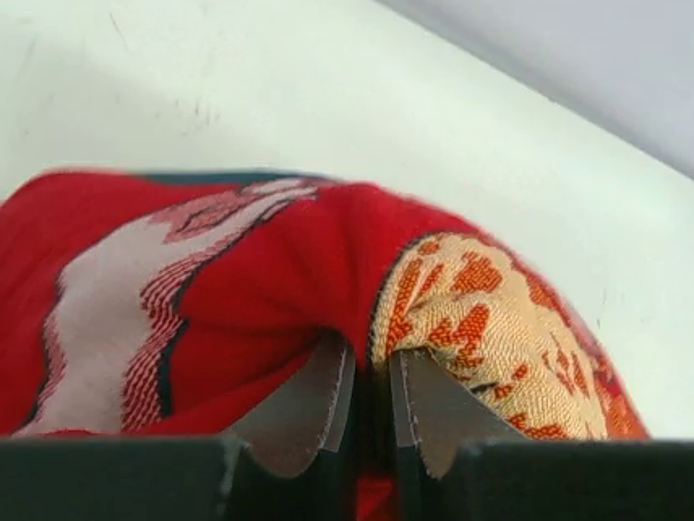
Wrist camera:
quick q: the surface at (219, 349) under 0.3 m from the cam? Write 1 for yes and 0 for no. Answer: 1
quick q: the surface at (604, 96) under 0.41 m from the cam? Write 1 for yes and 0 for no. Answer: 0
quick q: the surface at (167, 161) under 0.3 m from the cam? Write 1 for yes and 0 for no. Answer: 0
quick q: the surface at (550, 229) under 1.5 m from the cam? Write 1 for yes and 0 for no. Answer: 1
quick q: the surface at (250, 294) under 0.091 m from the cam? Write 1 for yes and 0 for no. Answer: 0
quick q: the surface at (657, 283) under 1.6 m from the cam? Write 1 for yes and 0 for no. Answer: 1
